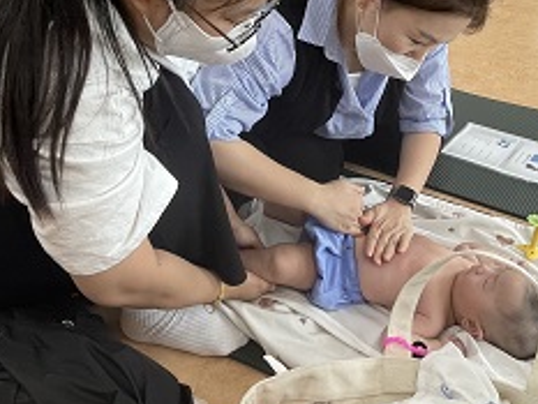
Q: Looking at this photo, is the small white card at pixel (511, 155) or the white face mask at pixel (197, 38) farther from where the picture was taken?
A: The small white card
